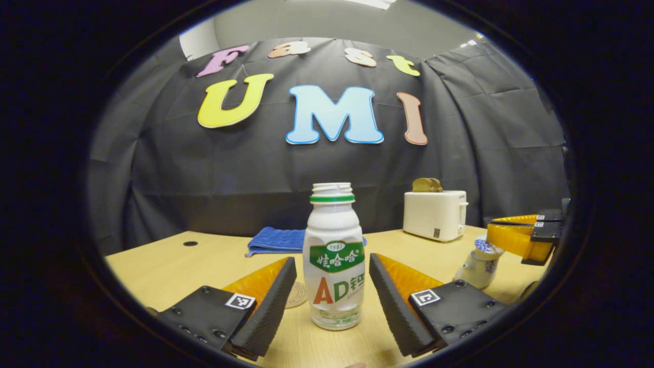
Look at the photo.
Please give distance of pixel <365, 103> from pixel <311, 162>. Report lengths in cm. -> The distance is about 37.1 centimetres.
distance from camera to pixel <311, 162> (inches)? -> It's about 22.5 inches away.
